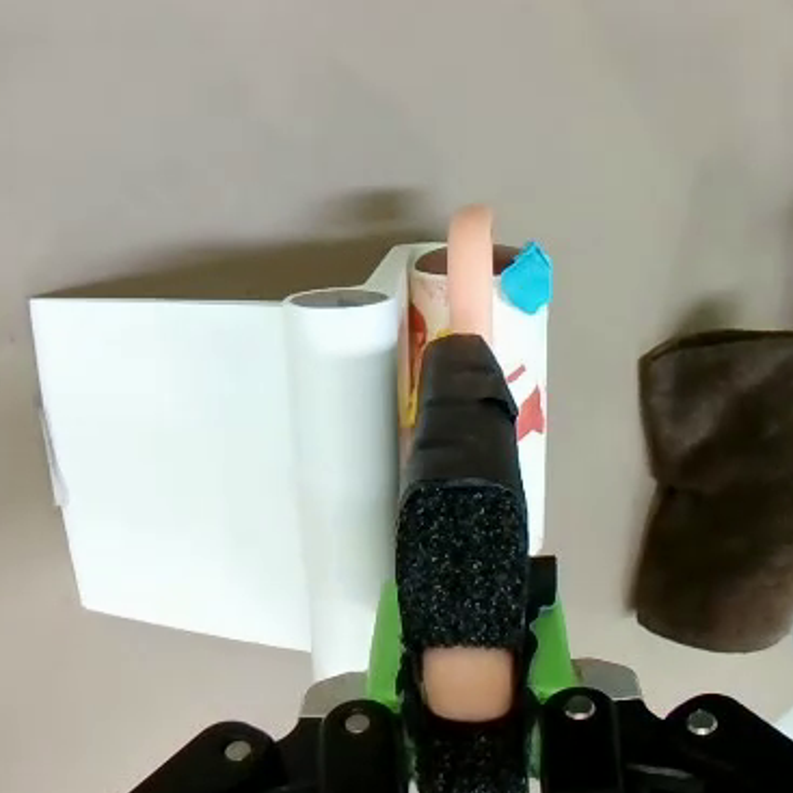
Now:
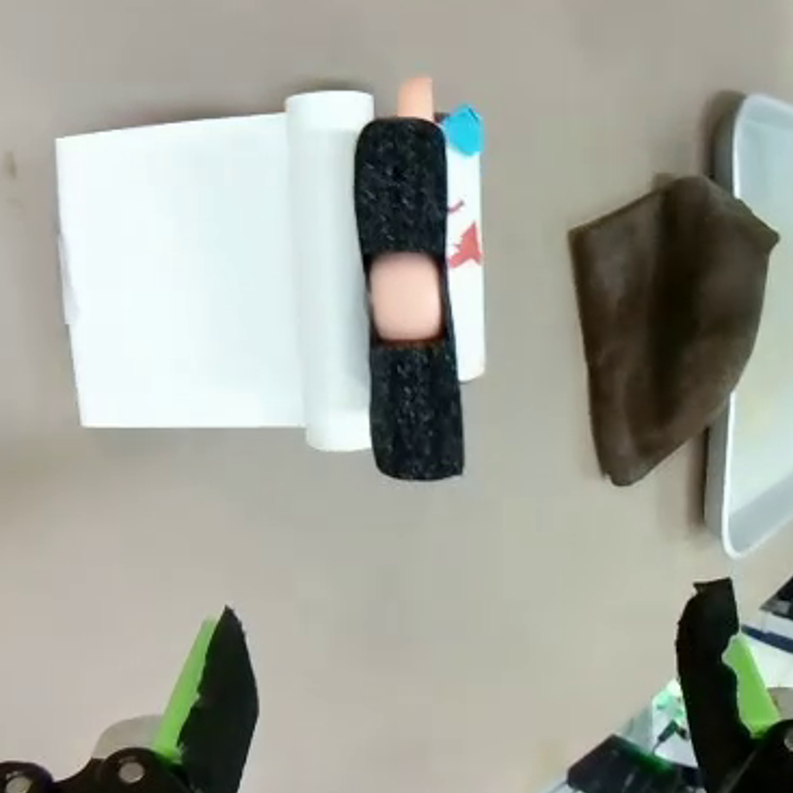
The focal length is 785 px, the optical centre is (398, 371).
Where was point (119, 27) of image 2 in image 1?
[103, 148]
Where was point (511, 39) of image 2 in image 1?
[603, 112]
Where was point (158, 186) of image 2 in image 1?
[144, 371]
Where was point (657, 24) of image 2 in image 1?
[778, 75]
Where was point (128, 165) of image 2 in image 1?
[110, 340]
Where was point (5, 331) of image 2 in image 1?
out of view
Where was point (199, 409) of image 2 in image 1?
[200, 612]
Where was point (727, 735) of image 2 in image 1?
on the gripper
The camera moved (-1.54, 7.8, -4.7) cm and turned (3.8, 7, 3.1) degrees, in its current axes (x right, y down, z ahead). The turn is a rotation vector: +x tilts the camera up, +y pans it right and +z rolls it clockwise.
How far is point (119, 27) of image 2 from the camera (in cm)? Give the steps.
Same point in image 1: (103, 148)
Lens distortion: too large to triangulate
Estimated depth ≈ 25.3 cm
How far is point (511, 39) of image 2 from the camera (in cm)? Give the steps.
Same point in image 1: (603, 112)
Lens distortion: too large to triangulate
Estimated depth ≈ 37.7 cm
